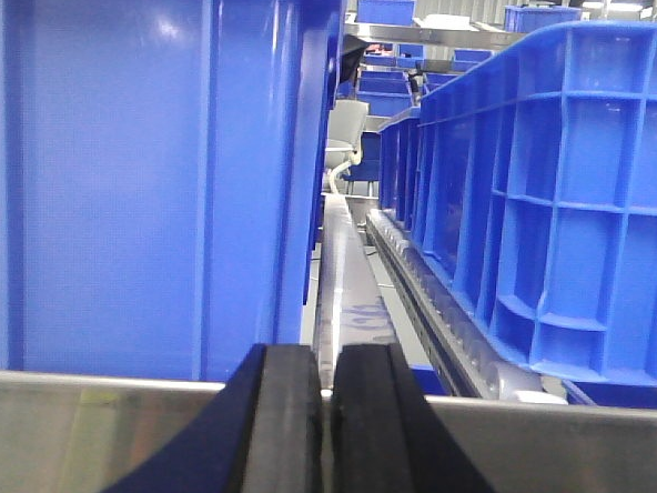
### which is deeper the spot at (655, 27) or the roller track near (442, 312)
The roller track near (442, 312).

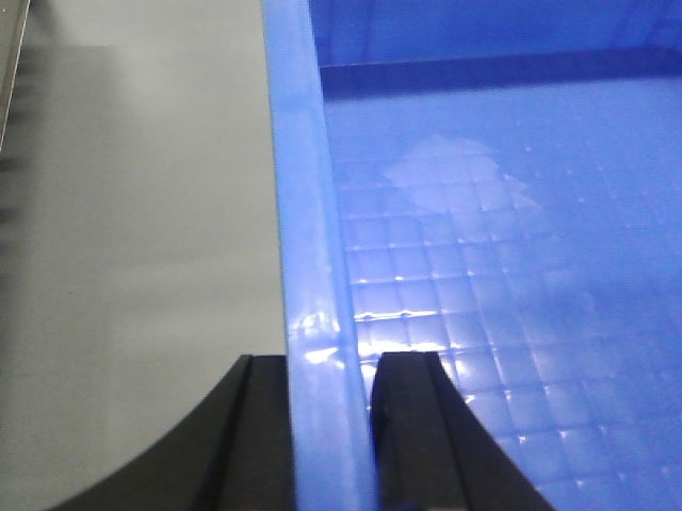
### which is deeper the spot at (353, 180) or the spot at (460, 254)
The spot at (353, 180).

